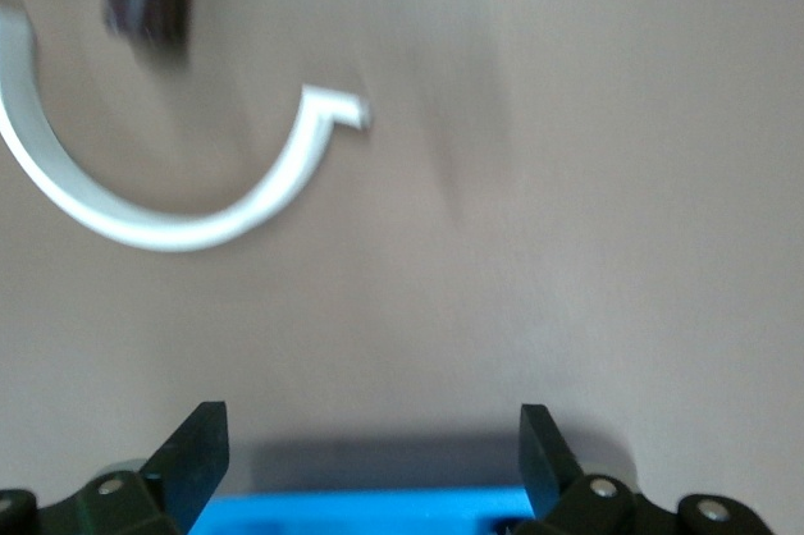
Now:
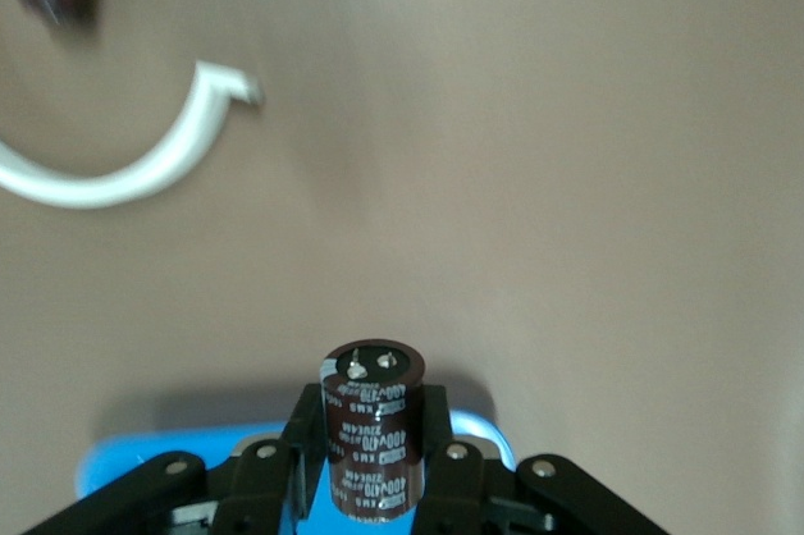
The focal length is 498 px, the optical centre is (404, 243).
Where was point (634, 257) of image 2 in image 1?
out of view
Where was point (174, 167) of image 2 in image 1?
[276, 203]
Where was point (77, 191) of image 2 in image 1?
[173, 233]
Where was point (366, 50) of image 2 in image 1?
[497, 58]
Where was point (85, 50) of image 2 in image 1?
[175, 72]
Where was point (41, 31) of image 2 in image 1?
[130, 54]
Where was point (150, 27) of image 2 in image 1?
[245, 42]
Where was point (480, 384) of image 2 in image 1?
[619, 443]
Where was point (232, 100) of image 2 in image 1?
[337, 125]
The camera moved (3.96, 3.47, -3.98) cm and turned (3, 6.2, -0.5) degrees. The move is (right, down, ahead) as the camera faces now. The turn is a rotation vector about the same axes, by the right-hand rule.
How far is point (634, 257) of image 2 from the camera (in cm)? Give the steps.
In image 1: out of view, so can't triangulate
Depth: about 30.2 cm
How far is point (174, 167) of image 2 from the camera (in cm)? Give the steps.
In image 1: (276, 203)
Lens distortion: small
Without the rotation = (276, 203) rotated by (-3, -6.2, 0.5) degrees = (217, 227)
Parallax in y = 227 - 167 = 60 px
Pixels from centre = 227 - 243 = -16 px
Depth = (focal length * move down - pixels from centre * move ahead) / parallax = (498 * 3.47 - (-16) * (-3.98)) / 60 = (1728.06 - 63.68) / 60 = 1664.38 / 60 = 27.7 cm
